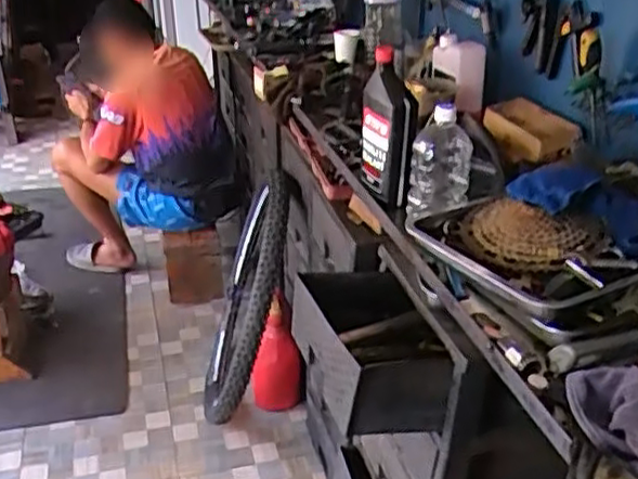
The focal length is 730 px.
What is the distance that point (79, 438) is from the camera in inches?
76.51

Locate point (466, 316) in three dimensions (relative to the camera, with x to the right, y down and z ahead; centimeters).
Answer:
(18.9, 10.0, 95.3)

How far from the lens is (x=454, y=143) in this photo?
3.580ft

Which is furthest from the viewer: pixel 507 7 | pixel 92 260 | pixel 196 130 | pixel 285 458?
pixel 92 260

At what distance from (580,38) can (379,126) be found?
35.2cm

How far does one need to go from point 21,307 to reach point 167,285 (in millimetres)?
491

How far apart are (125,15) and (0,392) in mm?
1139

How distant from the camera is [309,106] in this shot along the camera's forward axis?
168.4 centimetres

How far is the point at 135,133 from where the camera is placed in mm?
2311

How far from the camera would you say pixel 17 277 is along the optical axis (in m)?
2.216

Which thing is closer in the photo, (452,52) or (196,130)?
(452,52)

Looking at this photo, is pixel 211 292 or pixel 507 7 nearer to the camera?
pixel 507 7

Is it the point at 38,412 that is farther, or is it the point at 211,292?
the point at 211,292

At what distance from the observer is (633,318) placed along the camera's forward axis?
2.882 ft

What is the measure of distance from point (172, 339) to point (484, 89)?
130.0 centimetres

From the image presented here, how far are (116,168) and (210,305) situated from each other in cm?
55.1

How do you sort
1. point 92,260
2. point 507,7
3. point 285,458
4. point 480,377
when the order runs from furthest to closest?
point 92,260 > point 285,458 > point 507,7 > point 480,377

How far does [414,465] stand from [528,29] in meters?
0.831

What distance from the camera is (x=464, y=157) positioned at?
1.109 meters

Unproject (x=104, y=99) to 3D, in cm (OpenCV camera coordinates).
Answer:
(-69.6, -45.5, 234.3)

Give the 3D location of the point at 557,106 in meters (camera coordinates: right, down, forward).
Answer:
(0.427, -0.238, 1.340)

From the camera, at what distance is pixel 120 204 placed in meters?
2.395

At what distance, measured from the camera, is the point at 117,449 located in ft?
6.264
